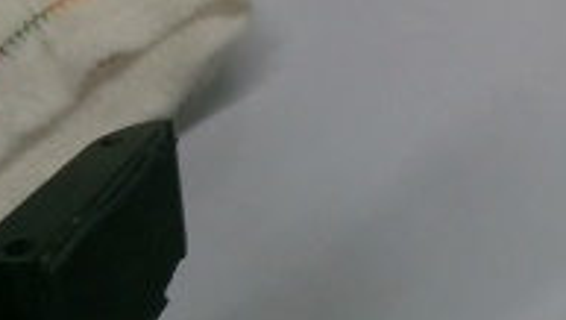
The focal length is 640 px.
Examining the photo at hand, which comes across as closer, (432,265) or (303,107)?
(432,265)

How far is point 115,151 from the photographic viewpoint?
9.2 centimetres

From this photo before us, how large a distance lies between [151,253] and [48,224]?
0.020m

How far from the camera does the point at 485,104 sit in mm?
170

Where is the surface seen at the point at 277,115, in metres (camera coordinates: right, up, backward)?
(-0.001, 0.012, -0.171)

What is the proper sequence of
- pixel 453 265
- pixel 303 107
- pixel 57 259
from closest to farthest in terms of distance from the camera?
pixel 57 259 → pixel 453 265 → pixel 303 107

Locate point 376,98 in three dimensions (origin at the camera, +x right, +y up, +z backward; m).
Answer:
(0.026, 0.017, -0.172)

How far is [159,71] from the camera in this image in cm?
16.3

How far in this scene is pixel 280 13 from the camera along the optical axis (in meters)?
0.188

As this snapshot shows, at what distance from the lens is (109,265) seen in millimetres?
81

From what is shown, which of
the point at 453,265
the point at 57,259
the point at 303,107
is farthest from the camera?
the point at 303,107

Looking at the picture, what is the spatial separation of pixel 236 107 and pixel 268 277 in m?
0.048

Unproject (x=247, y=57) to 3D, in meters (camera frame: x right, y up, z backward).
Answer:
(-0.009, 0.029, -0.181)

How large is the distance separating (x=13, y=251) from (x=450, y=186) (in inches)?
4.43

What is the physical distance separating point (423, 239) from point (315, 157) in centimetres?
3.5

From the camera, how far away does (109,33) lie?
0.160 m

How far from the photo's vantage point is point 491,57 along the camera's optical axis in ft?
0.581

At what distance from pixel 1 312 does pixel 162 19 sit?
10.5 centimetres

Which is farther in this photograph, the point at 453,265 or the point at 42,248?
the point at 453,265

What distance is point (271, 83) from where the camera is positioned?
0.177m

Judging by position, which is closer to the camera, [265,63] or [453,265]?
[453,265]

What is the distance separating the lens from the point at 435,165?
16.2cm

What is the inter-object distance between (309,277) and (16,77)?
0.276 ft
